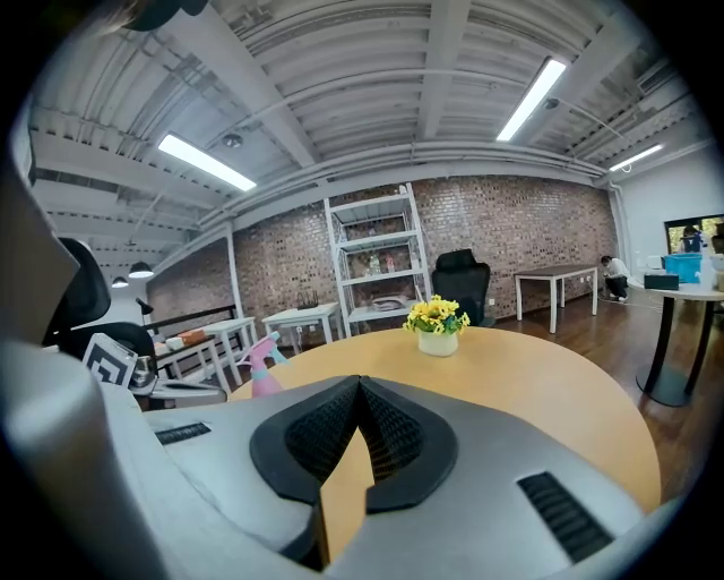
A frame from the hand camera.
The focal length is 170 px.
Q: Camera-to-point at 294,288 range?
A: 2.66 meters
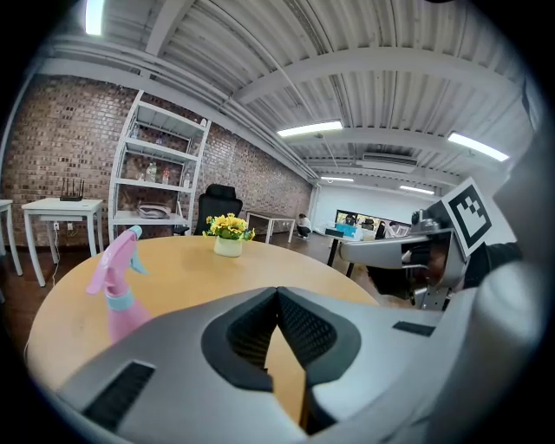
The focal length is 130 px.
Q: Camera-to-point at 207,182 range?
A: 2.24 meters
